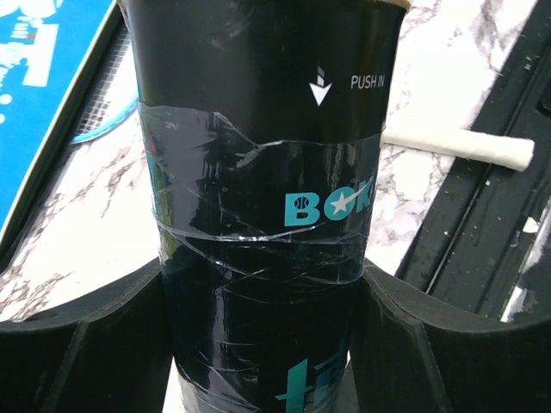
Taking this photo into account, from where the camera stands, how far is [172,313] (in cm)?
10.3

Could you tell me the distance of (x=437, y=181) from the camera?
338 mm

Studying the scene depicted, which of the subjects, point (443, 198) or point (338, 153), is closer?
point (338, 153)

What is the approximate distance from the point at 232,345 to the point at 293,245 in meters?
0.033

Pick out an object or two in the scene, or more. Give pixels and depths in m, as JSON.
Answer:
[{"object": "dark tube", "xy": [259, 172], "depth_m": 0.067}]

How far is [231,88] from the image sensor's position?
2.37 inches

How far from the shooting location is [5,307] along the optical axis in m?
0.349

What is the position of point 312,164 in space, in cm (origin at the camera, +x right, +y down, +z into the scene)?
(0.7, -0.9, 6.8)

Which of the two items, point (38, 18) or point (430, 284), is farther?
point (38, 18)

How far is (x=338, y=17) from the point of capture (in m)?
0.057

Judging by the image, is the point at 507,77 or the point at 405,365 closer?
the point at 405,365

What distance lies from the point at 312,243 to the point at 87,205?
0.366 metres

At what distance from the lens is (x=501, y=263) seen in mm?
313

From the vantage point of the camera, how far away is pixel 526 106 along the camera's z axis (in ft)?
1.148

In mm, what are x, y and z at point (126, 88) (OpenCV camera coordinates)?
(-182, -147, 402)

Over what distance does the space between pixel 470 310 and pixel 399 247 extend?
83 millimetres

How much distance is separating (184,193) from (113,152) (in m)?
0.356

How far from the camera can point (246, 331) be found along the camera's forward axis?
0.085 metres
